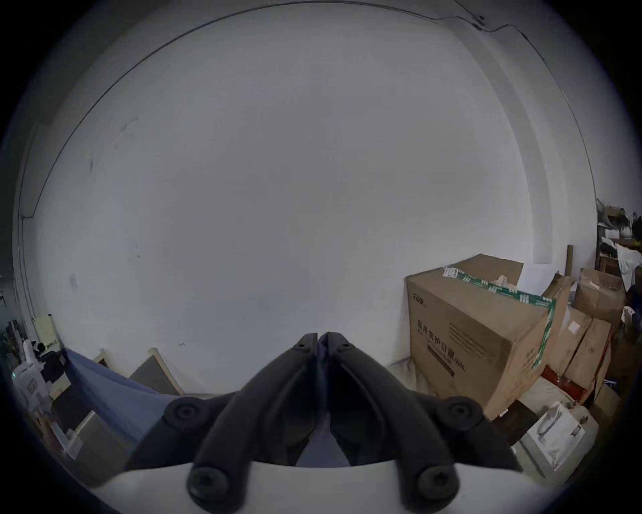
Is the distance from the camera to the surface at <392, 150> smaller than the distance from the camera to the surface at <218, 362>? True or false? true
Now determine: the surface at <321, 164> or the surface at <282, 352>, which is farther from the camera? surface at <282, 352>
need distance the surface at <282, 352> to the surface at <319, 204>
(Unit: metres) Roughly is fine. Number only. 0.72
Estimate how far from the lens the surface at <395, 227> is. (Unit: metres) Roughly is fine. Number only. 0.79
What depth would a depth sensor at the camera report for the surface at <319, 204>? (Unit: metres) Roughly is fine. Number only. 0.76
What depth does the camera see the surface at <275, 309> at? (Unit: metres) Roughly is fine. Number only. 0.82
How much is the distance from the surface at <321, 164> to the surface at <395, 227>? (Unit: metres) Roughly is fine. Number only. 0.42
